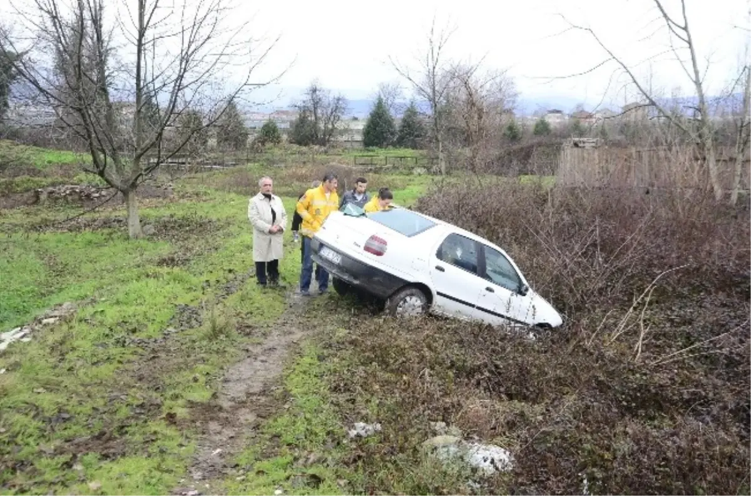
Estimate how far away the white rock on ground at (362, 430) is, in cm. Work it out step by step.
Opposite edges: (348, 430), (381, 428)
Physical span ~ 28.3 cm
Apparent span = sqrt((381 - 348)**2 + (430 - 428)**2) = 33 px
Focal length ~ 610 px
Depth = focal length * physical span / apparent span = 610 * 28.3 / 33 = 523.1 cm
